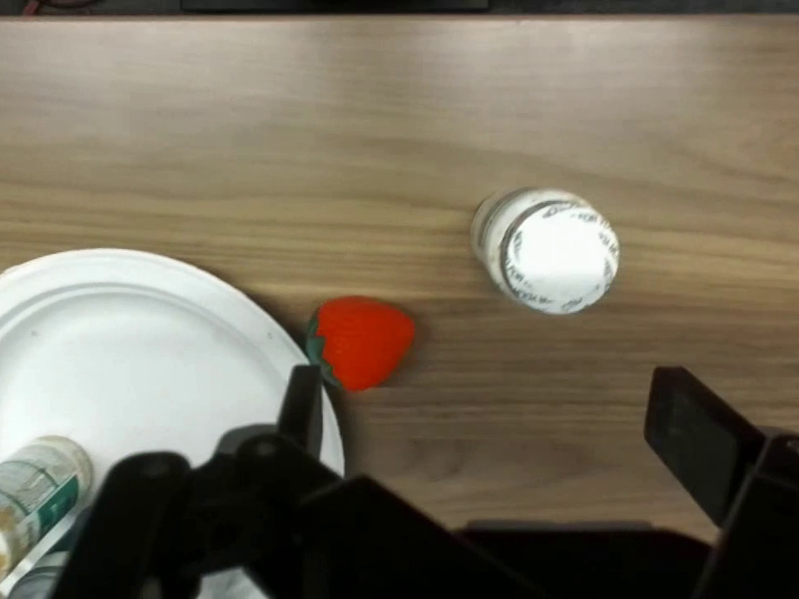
Teleop here, how wide is the red strawberry so I can set the jaws (inches)? Round it. Use a full sentence.
Side to side, the width of the red strawberry is about 2 in.
In terms of distance to the camera, which is greater: the red strawberry or the plate? Use a full sentence.
Between the red strawberry and the plate, the more distant from the lens is the plate.
